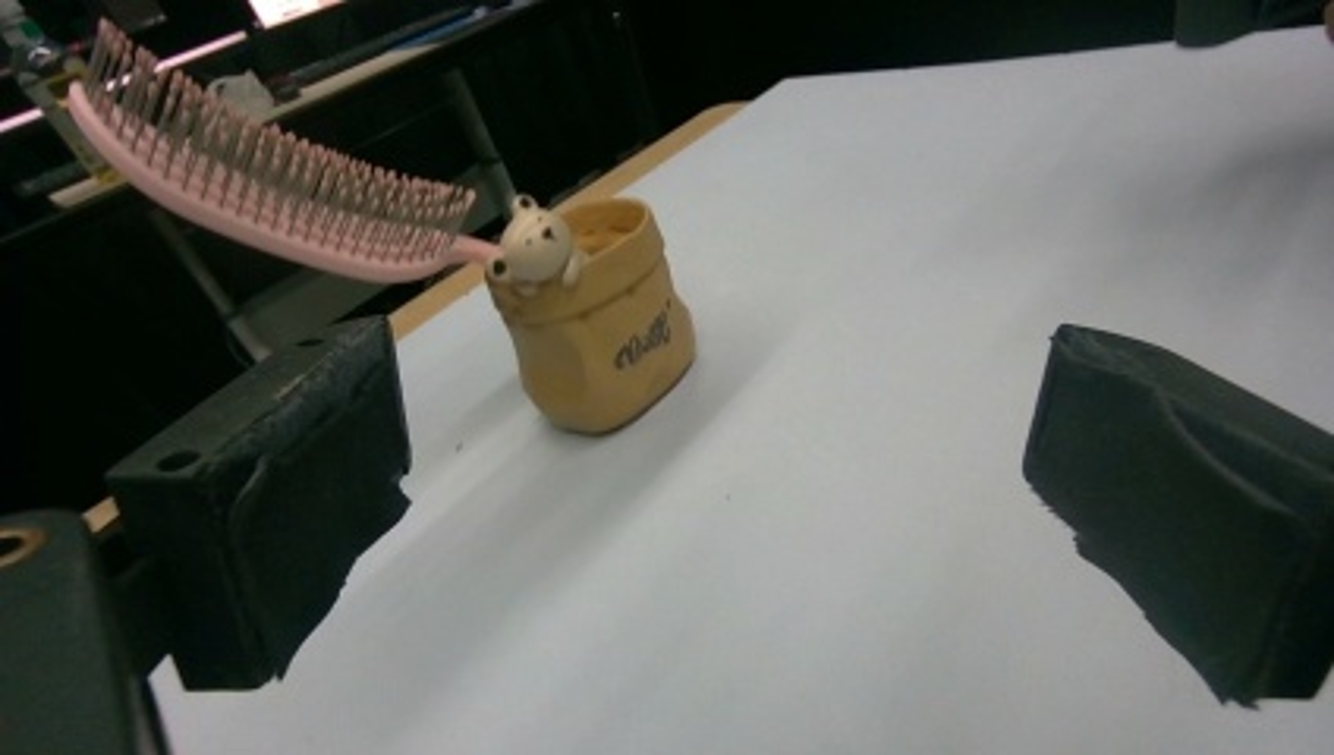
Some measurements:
The holder is roughly 0.071m across.
The holder is at a depth of 0.280m.
From the lens, the hairbrush is about 0.215m away.
